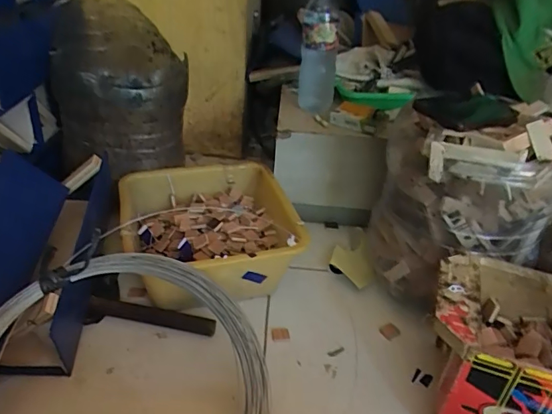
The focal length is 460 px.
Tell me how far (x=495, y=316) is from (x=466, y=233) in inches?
4.39

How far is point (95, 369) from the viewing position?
0.599 meters

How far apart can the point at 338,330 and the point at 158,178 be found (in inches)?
15.86

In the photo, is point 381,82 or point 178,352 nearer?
point 178,352

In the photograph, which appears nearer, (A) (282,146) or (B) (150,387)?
(B) (150,387)

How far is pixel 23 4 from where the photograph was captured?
2.584 ft

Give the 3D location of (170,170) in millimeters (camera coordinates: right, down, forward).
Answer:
(-190, -67, 812)

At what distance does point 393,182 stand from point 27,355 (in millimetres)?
581

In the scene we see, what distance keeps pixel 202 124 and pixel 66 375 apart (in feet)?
2.055

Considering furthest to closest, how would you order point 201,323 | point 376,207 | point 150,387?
point 376,207 > point 201,323 > point 150,387

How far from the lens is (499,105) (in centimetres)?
91.1

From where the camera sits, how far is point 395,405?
603 millimetres

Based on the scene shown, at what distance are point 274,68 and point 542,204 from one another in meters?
0.613

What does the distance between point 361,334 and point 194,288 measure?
0.273 meters

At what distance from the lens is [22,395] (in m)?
0.572

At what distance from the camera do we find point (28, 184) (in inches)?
27.57

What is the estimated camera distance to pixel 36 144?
32.36 inches

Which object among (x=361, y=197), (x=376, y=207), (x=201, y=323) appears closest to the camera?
(x=201, y=323)

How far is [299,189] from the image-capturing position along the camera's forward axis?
0.860 m

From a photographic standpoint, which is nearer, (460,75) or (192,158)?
(460,75)

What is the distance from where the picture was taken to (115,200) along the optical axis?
0.806 m

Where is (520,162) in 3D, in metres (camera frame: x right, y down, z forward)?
(0.293, -0.053, 0.571)

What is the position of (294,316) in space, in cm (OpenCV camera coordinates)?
(2.8, 17.2, 71.7)
